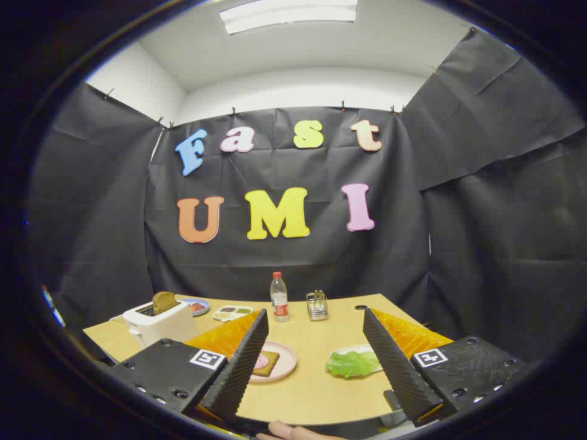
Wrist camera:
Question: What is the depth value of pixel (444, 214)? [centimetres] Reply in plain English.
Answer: Depth: 79.8 centimeters.

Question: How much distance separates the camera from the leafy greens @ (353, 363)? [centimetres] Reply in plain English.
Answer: Its depth is about 32.1 centimeters.

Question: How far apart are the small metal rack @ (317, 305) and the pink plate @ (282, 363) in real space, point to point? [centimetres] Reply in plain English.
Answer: It's about 33.6 centimeters.

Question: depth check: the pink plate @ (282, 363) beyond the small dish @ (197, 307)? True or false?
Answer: False.

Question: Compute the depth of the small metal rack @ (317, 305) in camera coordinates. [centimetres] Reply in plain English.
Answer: 67.6 centimeters, roughly.

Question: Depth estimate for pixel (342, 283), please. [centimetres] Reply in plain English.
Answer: Estimated at 103.2 centimeters.

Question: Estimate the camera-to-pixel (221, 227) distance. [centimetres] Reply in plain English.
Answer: Pixel (221, 227) sits about 111.0 centimeters away.

